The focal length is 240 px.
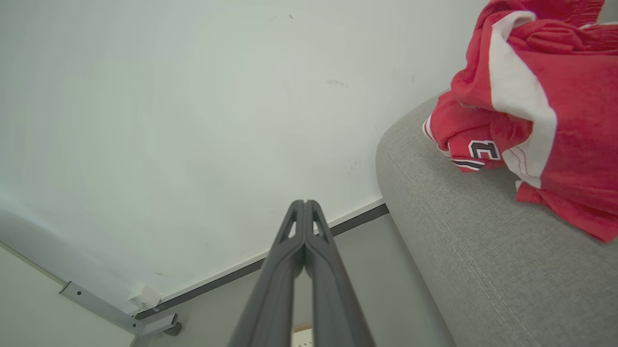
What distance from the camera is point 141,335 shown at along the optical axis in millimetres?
852

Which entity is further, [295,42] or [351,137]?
[351,137]

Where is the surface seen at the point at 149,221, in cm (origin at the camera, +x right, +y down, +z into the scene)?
(-51.5, 9.6, 76.2)

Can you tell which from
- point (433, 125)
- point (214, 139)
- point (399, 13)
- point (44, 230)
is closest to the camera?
point (433, 125)

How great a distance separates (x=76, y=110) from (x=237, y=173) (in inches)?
16.80

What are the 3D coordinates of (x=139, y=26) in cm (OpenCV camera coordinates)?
(-35.4, -35.4, 47.6)

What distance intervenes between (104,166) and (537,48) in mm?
900

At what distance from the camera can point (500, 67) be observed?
0.16m

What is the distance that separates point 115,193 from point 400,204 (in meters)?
0.80

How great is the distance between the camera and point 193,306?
0.93 m

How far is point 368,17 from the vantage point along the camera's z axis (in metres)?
0.47

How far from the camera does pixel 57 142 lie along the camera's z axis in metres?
0.61

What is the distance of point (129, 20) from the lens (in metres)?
0.47

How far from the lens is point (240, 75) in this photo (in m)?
0.53

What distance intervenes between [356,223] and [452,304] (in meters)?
0.54

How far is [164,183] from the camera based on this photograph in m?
0.69

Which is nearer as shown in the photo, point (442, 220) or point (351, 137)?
point (442, 220)

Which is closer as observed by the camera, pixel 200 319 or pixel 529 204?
pixel 529 204

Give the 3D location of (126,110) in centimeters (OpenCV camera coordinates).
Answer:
(-44.8, -20.7, 57.1)

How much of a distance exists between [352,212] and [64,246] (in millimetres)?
1041

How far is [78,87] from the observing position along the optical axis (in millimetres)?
539

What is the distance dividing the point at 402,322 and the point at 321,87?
55.9 cm

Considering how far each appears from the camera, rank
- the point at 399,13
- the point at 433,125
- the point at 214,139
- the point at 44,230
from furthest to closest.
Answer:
1. the point at 44,230
2. the point at 214,139
3. the point at 399,13
4. the point at 433,125
